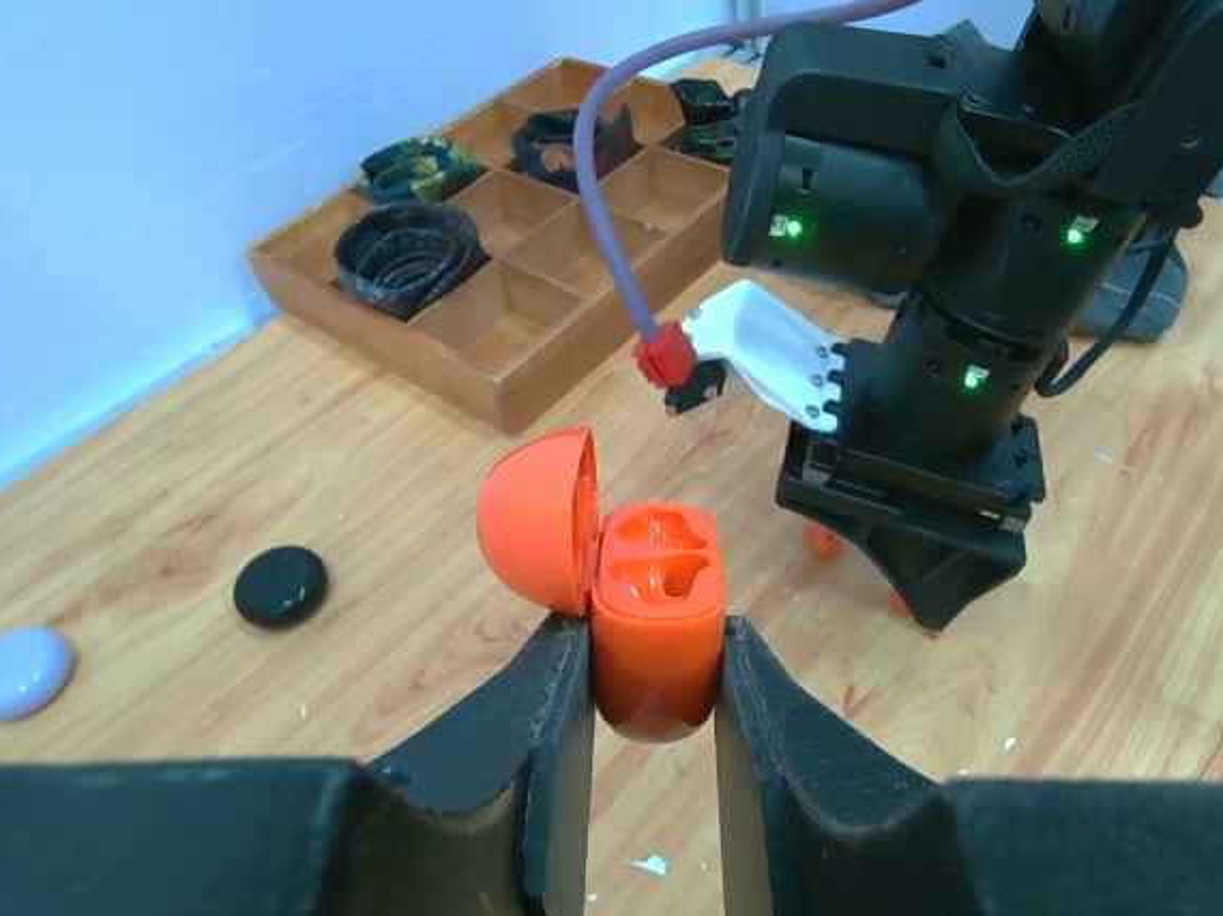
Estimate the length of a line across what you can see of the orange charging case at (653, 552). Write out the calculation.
Physical size ~ 2.8 cm
Opposite edges: (572, 615), (707, 512)
Apparent size = sqrt((707 - 572)**2 + (615 - 512)**2) = 170 px
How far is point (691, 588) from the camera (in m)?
0.123
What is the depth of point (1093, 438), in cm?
47.9
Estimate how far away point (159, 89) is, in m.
0.527
